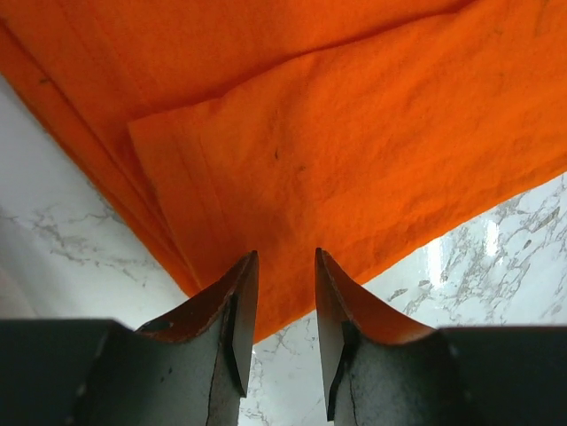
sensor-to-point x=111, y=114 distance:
0.116 m
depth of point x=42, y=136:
0.114 m
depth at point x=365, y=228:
0.176 m
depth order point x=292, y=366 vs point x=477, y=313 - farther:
Point x=477, y=313
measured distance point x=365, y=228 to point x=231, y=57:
0.101 m
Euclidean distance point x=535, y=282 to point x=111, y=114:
0.327 m
